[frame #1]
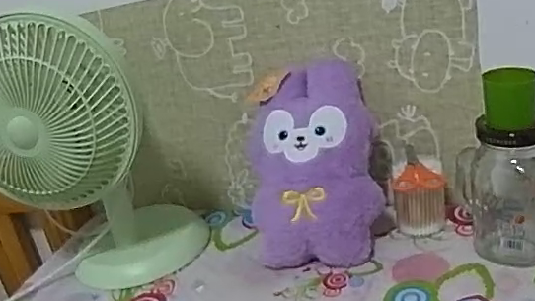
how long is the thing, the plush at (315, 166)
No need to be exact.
23 cm
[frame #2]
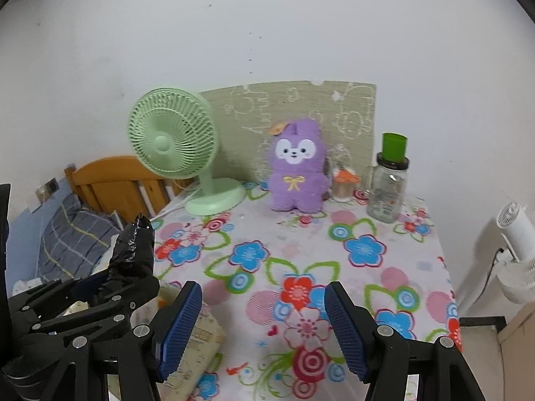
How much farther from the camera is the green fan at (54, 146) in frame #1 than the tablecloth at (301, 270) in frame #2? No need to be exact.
15 cm
